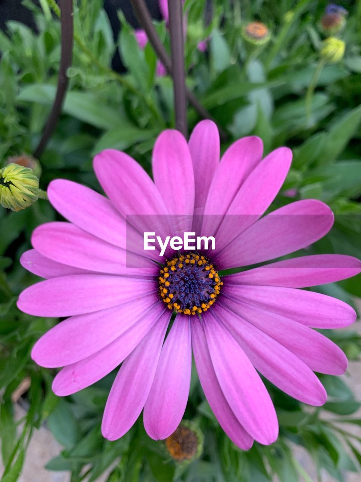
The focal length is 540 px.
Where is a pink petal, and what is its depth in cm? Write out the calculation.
Pixel: (81, 294)
Edges: (17, 302), (156, 285)
Size in pixels = √((156 - 17)² + (302 - 285)²) = 140 px
Real size ≈ 3.0 cm
Depth = focal length · real size / size in pixels = 540 · 3.0 / 140 = 11.6 cm
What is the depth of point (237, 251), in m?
0.130
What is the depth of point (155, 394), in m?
0.121
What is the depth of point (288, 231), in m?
0.119
